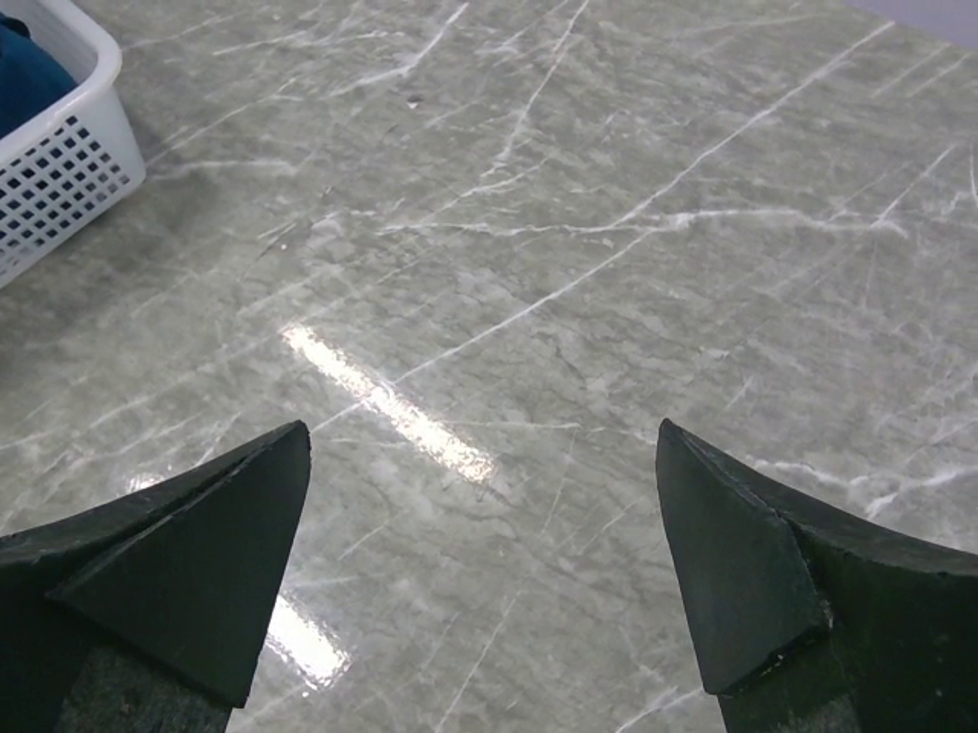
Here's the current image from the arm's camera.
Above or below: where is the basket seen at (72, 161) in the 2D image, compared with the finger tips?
above
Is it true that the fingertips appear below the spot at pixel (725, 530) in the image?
no
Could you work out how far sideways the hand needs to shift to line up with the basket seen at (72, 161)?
left 0.282 metres
